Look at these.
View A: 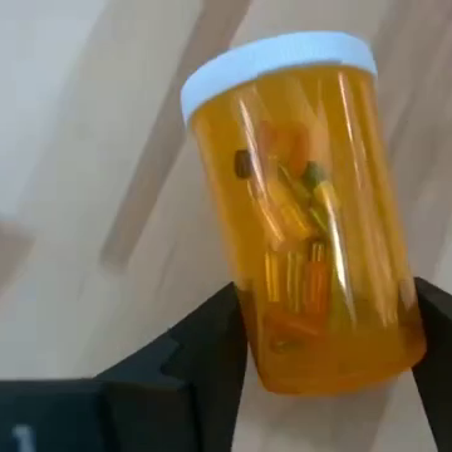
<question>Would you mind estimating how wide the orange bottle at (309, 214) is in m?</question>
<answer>approximately 0.037 meters</answer>
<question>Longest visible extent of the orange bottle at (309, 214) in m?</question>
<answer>approximately 0.072 meters</answer>
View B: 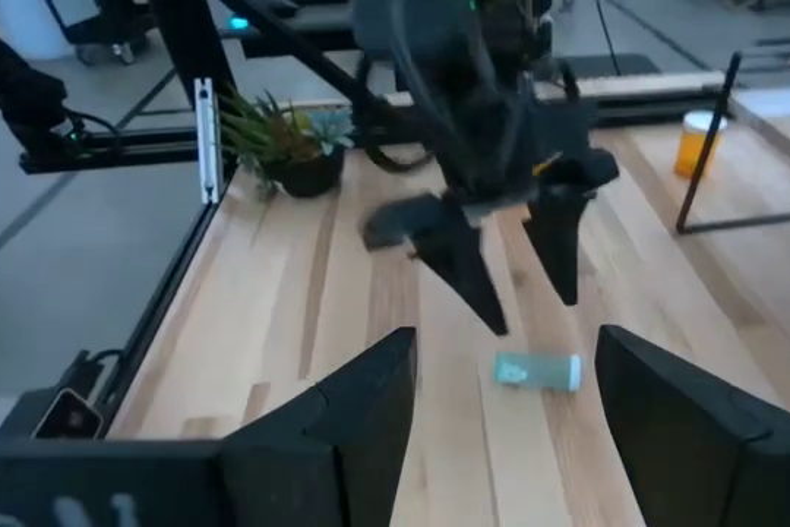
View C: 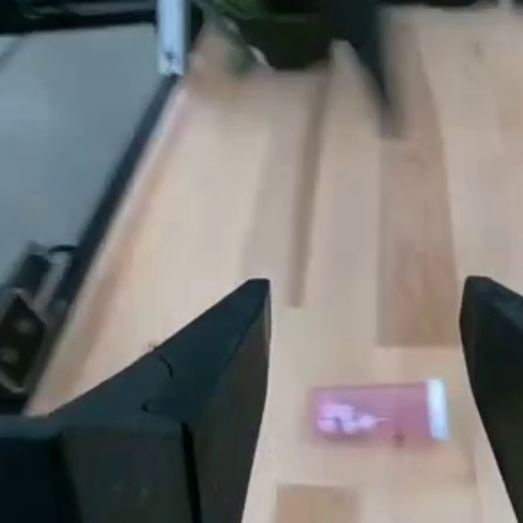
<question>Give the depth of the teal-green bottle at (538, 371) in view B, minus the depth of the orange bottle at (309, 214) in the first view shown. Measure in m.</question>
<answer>0.275 meters</answer>
